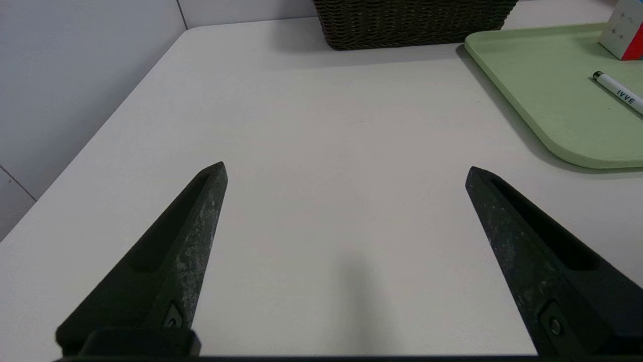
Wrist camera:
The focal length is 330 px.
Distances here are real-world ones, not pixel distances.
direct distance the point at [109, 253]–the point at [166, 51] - 0.41m
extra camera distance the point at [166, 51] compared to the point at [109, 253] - 0.30m
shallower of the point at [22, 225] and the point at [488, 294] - the point at [488, 294]
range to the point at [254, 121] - 0.33m
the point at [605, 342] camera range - 0.06m
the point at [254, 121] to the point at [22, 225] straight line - 0.21m
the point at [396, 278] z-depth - 0.19m
